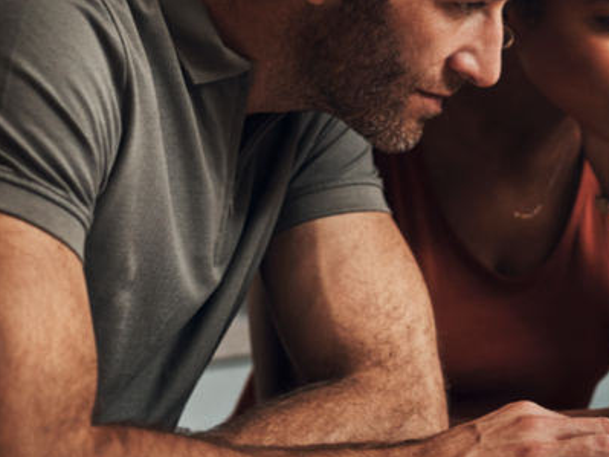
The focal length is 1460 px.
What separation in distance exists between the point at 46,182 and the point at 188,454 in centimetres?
20

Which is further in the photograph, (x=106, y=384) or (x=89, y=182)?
(x=106, y=384)

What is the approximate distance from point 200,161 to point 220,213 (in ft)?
0.20

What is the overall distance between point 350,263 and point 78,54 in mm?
392

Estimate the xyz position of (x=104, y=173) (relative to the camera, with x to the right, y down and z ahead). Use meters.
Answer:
(-0.14, -0.04, 1.07)

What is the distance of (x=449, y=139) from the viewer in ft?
5.41

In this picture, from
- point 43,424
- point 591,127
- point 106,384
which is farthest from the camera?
point 591,127

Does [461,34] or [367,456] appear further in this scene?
[461,34]

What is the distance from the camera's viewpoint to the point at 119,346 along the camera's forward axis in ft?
3.92

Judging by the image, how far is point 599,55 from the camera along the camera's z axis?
1.43 m

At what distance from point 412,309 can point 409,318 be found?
0.01m

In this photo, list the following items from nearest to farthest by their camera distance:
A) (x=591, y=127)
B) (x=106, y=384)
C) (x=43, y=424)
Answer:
(x=43, y=424)
(x=106, y=384)
(x=591, y=127)

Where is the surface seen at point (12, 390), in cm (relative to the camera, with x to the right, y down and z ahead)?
(-17, 10, 89)

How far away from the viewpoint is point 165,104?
1.17 meters

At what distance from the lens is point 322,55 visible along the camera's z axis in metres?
1.25

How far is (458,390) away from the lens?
1.57 meters

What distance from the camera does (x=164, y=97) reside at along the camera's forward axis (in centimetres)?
117

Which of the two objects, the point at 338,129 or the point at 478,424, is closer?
the point at 478,424

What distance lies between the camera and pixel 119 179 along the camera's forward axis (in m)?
1.10

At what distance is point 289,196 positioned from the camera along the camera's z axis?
1.34m

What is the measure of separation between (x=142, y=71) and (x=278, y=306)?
0.33m

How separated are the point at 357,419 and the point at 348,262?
0.16 meters

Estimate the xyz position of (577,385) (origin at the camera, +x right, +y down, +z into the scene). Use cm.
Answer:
(31, 18, 164)
